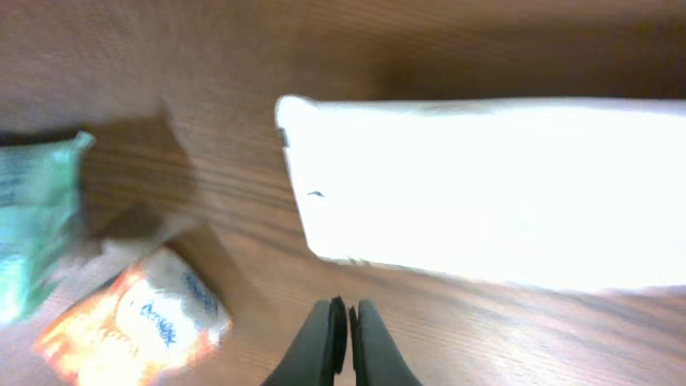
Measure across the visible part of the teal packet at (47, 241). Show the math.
Real size ≈ 6.5 cm
Opposite edges: (47, 143), (47, 297)
Apparent size = 297 - 143 = 154 px
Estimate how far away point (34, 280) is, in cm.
12.9
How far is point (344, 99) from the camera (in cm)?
13.8
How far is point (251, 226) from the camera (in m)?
0.159
